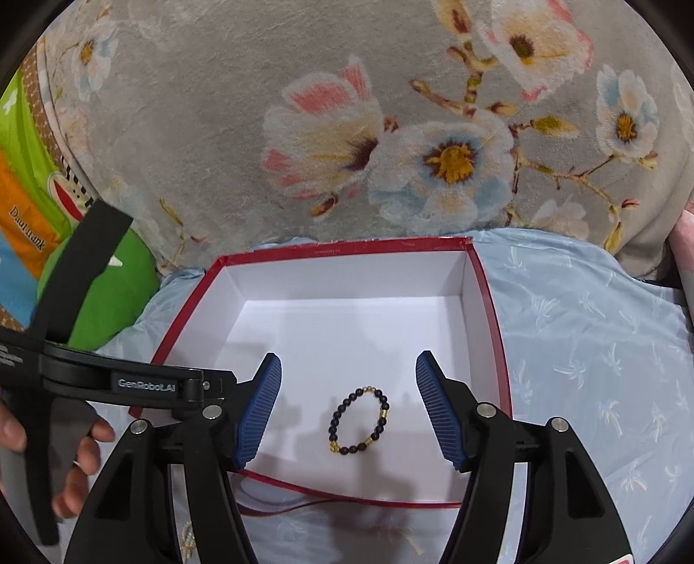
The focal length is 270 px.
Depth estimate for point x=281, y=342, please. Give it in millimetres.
about 330 millimetres

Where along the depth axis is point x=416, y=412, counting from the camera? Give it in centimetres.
about 23.4 centimetres

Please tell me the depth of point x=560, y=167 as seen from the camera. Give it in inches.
about 10.4 inches

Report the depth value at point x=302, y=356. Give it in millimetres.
about 308 millimetres

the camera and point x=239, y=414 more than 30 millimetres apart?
yes

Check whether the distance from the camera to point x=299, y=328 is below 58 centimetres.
yes

